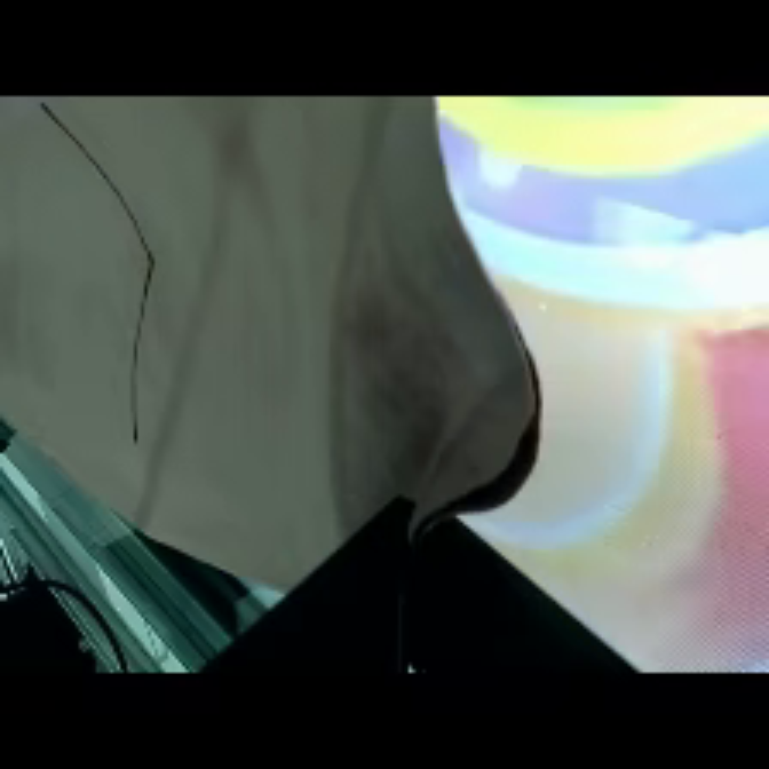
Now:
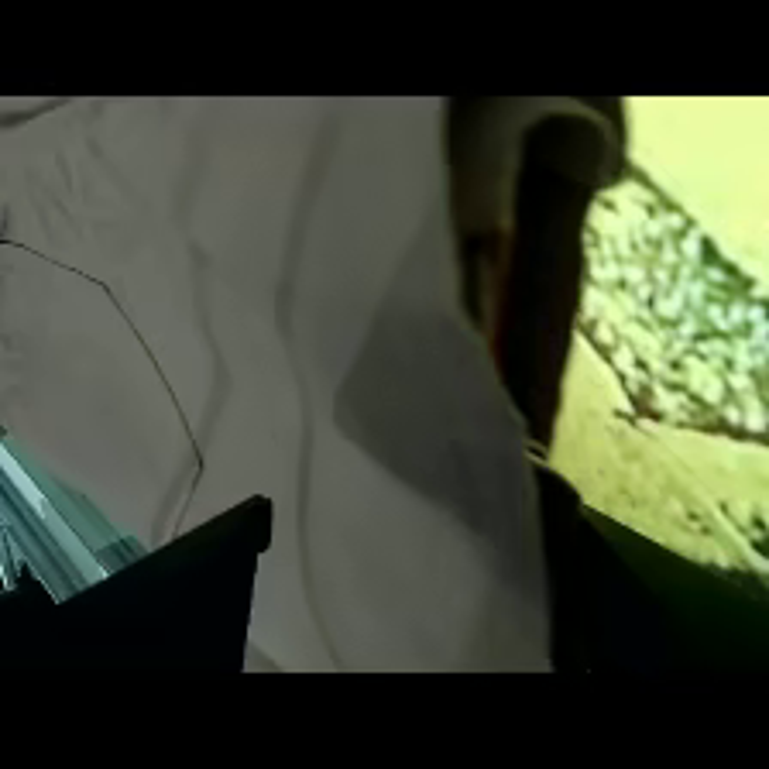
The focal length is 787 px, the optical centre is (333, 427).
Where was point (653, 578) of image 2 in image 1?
on the gripper
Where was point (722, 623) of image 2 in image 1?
on the gripper
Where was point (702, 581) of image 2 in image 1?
on the gripper
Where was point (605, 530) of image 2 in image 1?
on the gripper
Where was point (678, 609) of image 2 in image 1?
on the gripper
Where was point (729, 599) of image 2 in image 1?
on the gripper
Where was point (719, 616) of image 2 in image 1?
on the gripper
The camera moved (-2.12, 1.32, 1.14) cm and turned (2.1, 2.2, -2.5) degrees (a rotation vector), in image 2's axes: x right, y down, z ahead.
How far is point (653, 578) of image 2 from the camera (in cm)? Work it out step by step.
Same point in image 1: it moves with the camera, so can't triangulate
Depth by eye ≈ 12.6 cm
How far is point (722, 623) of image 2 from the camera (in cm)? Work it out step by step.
Same point in image 1: it moves with the camera, so can't triangulate
Depth by eye ≈ 11.1 cm
